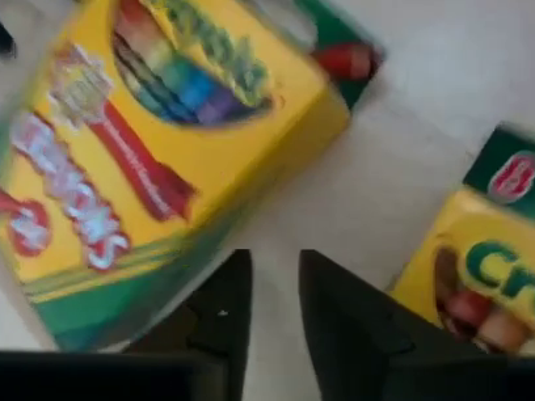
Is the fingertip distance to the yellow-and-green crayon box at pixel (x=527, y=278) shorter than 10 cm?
yes
